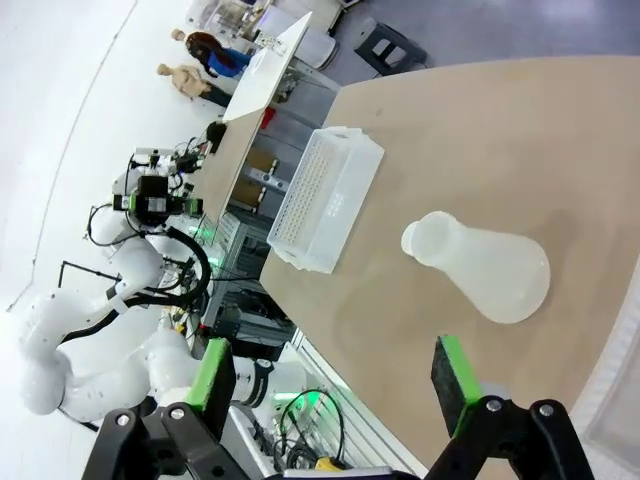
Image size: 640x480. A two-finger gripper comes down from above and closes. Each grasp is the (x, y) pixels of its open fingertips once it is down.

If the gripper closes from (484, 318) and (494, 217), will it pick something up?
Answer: No

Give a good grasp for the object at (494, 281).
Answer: [[448, 289], [482, 220]]

